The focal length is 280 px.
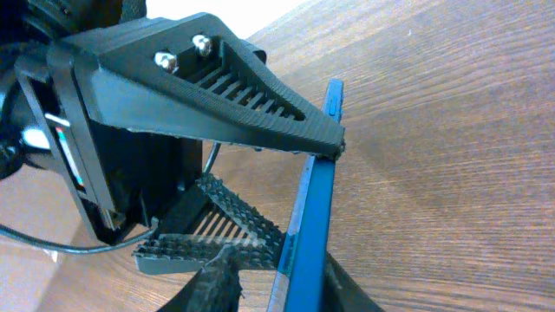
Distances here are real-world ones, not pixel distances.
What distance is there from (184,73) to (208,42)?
0.050 ft

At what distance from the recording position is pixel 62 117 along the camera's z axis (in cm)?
9.5

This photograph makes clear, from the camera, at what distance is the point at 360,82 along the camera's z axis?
280 millimetres

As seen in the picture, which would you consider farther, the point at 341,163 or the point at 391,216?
the point at 341,163

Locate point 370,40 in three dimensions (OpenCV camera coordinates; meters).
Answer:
(0.103, -0.123, 0.300)

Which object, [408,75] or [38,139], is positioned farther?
[408,75]

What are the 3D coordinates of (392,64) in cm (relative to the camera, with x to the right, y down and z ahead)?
(11.0, -8.5, 26.3)

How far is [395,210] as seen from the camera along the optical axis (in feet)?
0.642

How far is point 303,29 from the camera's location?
40.9 centimetres

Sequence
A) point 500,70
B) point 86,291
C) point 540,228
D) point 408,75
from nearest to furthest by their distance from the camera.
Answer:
point 540,228, point 500,70, point 408,75, point 86,291

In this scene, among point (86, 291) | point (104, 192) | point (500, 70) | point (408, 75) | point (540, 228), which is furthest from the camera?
point (86, 291)

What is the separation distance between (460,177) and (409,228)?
0.046 meters

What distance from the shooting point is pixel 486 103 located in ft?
0.622

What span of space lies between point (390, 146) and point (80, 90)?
205mm

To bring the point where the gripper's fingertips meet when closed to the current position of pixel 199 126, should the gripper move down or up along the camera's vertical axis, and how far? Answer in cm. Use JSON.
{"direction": "up", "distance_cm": 4.3}

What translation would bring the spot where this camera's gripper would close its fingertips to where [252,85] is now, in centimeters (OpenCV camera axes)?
(-0.8, -6.0, 0.6)

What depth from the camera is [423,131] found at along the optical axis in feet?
0.690

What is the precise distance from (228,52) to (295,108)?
32 millimetres

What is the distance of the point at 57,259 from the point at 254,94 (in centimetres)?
77.7

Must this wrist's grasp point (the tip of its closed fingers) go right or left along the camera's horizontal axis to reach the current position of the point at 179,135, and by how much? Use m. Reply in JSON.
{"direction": "left", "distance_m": 0.028}

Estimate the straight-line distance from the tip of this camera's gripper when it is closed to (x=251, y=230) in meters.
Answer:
0.055

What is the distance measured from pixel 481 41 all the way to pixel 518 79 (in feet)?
0.158

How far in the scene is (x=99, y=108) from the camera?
80 millimetres

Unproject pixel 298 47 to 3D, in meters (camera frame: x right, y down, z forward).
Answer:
(0.033, -0.151, 0.393)

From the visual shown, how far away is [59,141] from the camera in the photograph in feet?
0.344

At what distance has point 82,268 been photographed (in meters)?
0.527

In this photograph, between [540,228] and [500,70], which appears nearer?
[540,228]
